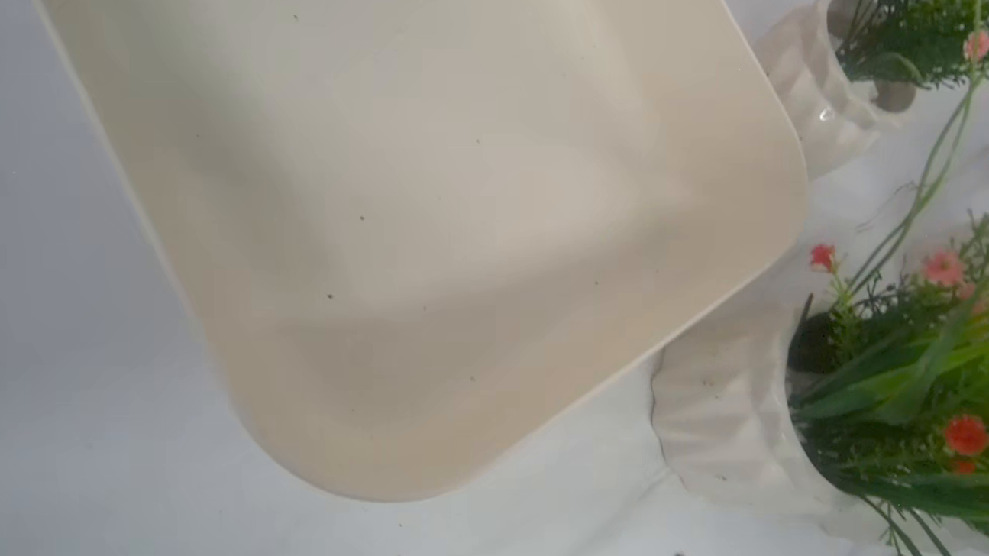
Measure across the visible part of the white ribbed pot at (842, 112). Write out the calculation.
Real size: about 8.2 cm
Opposite edges: (794, 10), (869, 146)
Apparent size = sqrt((869 - 794)^2 + (146 - 10)^2) = 155 px
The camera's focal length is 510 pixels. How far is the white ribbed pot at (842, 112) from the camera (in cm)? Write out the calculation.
Depth = focal length * real size / apparent size = 510 * 8.2 / 155 = 27.0 cm
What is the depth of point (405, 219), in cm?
24.0
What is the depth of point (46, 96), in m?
0.196
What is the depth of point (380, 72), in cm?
25.0
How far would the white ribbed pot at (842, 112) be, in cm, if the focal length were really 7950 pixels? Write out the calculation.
Depth = focal length * real size / apparent size = 7950 * 8.2 / 155 = 420.6 cm
